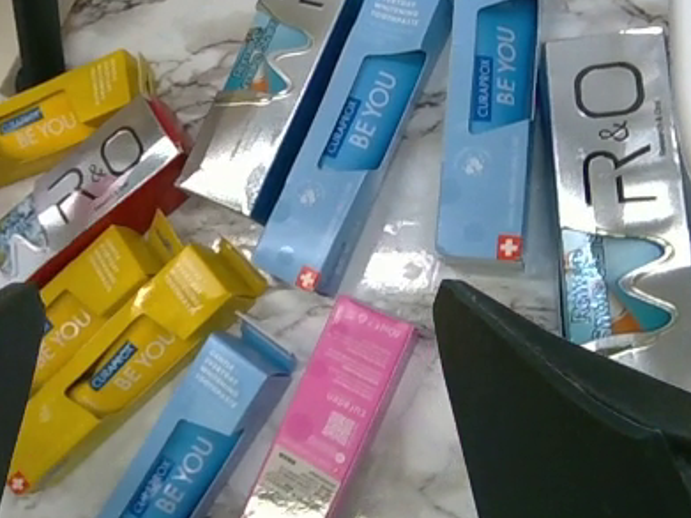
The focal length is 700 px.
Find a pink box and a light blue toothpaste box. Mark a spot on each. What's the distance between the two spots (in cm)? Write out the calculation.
Pink box: at (354, 370), depth ~ 30.8 cm
Light blue toothpaste box: at (235, 380), depth ~ 32.8 cm
Gap in the image plane ~ 5.4 cm
Depth gap = 32.8 - 30.8 = 2.0 cm
Straight-line distance = sqrt(gap in the image plane**2 + depth gap**2) = sqrt(5.4**2 + 2.0**2) = 5.8 cm
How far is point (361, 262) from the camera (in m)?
0.351
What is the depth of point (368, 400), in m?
0.303
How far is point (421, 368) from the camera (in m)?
0.329
